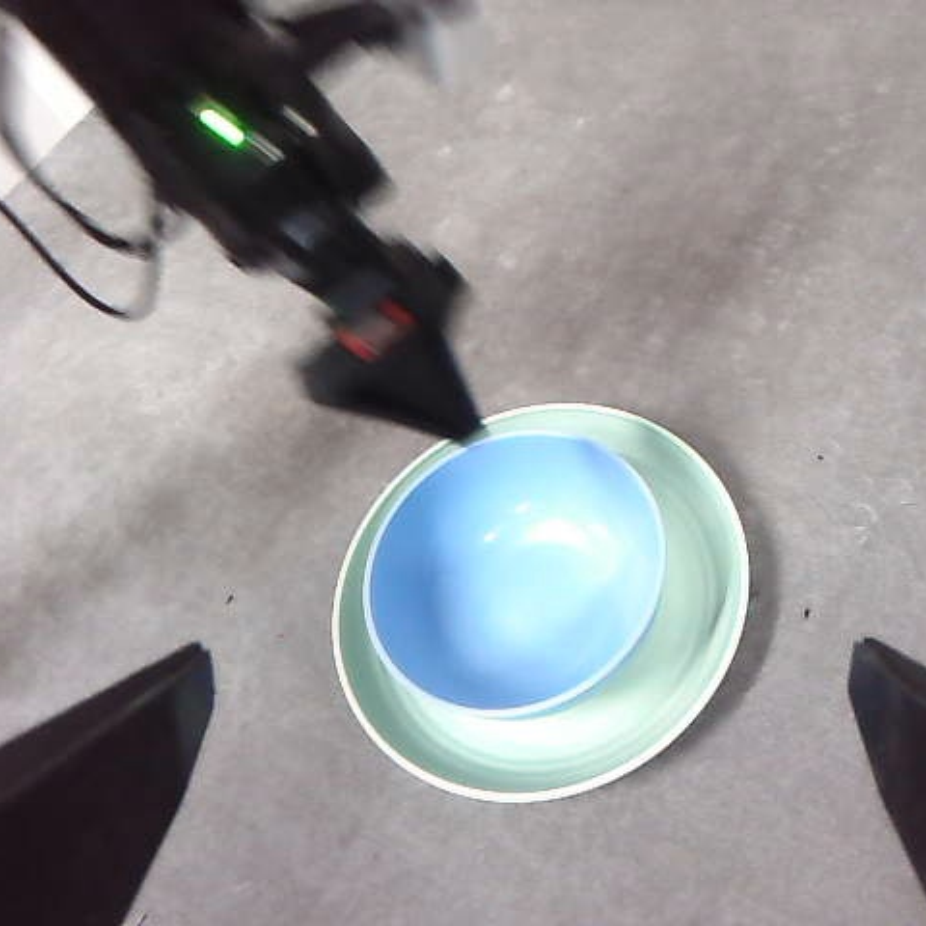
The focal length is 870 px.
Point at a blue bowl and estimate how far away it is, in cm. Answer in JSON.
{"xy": [517, 564], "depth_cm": 43.7}
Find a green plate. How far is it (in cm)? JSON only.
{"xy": [543, 757], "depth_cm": 38.4}
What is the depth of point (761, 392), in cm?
45.6
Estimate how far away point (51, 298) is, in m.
0.67
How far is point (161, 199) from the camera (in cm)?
29.3
